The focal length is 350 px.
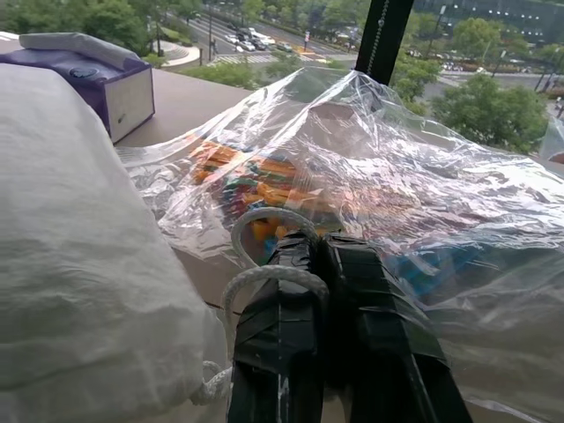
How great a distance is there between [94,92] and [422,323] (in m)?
0.33

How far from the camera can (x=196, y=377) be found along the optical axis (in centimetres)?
9.2

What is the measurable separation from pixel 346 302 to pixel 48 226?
9.5 cm

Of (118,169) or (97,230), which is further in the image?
(118,169)

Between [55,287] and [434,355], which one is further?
[55,287]

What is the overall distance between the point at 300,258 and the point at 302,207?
12.0 cm

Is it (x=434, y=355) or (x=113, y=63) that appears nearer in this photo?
(x=434, y=355)

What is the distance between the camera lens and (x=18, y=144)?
14.0 cm

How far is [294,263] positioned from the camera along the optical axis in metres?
0.07

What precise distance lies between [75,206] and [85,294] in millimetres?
45

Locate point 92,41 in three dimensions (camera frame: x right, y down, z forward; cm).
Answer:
(-17.6, -16.3, 32.6)

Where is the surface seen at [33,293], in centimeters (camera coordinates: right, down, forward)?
(-6.3, 2.1, 8.8)

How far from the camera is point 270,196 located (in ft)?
0.68

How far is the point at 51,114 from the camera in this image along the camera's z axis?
17.5 cm

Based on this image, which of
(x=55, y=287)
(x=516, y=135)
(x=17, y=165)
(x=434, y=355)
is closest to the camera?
(x=434, y=355)

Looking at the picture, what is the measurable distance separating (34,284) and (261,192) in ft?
0.44

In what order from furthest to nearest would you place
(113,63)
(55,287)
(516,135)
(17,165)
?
(516,135) > (113,63) > (17,165) > (55,287)

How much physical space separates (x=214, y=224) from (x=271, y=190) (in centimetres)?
4.0

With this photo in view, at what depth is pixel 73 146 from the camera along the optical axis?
162mm

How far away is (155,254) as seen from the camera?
12.5 cm

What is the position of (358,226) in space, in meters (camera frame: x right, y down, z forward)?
(0.042, 0.007, 0.182)

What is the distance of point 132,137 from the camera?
0.36m

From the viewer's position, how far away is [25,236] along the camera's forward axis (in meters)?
0.10
